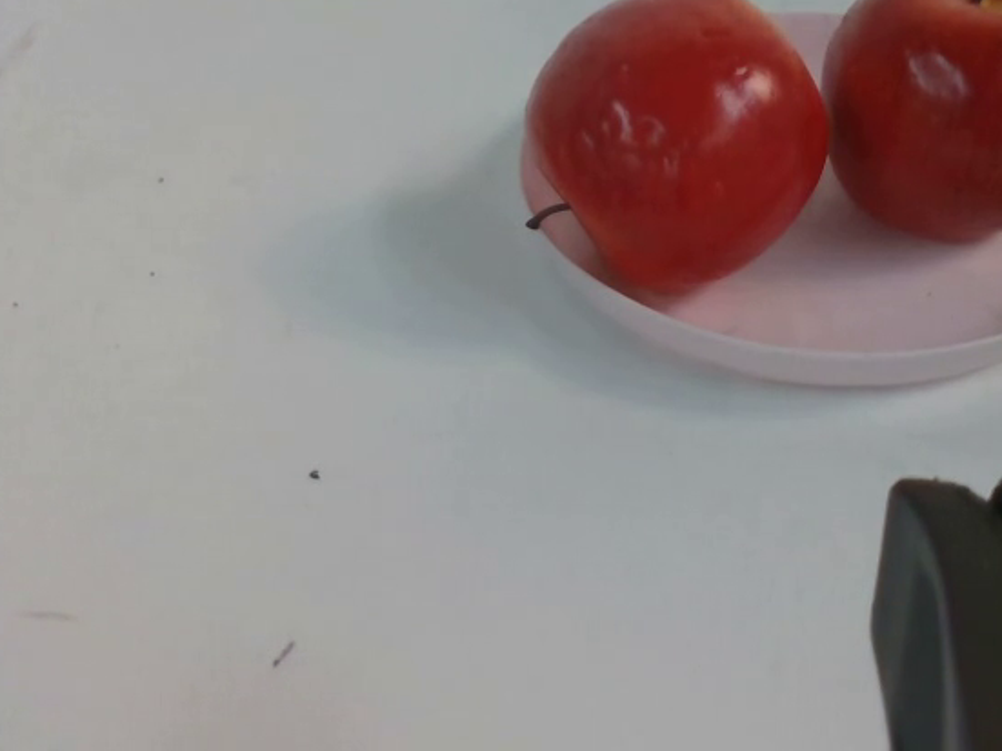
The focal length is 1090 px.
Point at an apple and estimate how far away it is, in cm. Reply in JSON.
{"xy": [675, 115], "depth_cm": 26.4}
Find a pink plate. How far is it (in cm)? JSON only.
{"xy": [857, 304], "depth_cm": 31.6}
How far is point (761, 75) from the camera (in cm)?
27.0
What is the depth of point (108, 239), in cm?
37.0
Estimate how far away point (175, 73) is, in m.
0.450
